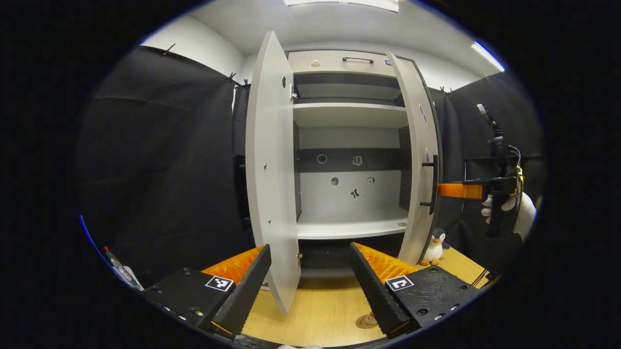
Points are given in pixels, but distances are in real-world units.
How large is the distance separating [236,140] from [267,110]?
0.883m

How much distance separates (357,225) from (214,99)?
1099 mm

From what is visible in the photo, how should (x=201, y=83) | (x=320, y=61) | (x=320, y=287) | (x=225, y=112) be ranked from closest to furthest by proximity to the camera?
(x=320, y=61)
(x=320, y=287)
(x=201, y=83)
(x=225, y=112)

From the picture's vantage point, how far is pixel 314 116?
1.647ft

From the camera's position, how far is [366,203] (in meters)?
0.671

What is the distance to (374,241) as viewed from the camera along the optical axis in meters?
0.648

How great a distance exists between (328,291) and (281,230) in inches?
18.47

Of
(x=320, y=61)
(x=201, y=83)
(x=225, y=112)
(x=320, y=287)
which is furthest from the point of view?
(x=225, y=112)

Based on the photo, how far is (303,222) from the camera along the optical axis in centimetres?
55.5

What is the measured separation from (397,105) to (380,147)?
25.4 centimetres

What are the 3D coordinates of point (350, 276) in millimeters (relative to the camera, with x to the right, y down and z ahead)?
(143, 416, 434)

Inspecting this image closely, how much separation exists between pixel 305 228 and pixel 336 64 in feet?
2.066

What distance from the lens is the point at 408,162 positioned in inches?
22.56

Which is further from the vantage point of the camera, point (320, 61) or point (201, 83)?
point (201, 83)

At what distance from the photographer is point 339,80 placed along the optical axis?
0.453m

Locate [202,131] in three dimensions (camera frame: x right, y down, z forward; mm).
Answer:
(-617, -283, 711)

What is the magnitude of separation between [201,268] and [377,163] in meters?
1.198

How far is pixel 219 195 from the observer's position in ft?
2.763

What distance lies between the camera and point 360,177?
0.662 m

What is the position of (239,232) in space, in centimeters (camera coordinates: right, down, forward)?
(-50.6, 47.0, 96.8)

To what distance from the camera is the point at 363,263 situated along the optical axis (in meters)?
0.103

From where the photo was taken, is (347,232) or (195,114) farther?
(195,114)

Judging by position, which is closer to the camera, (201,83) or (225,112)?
(201,83)
